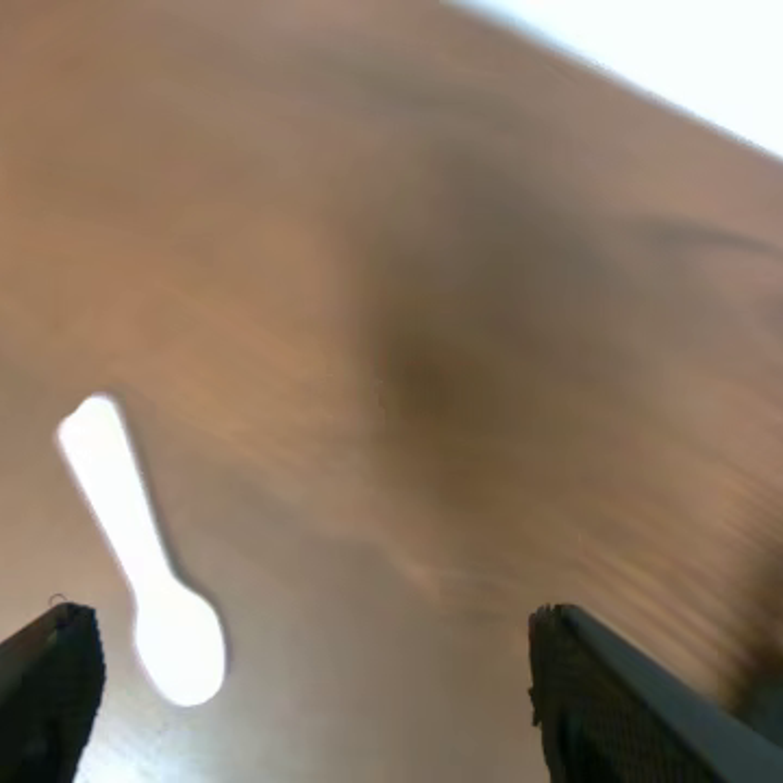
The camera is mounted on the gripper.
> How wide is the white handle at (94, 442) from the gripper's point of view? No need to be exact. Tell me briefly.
About 0.03 m, judging by the image.
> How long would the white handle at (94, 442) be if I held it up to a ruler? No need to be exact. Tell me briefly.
Roughly 0.10 m.
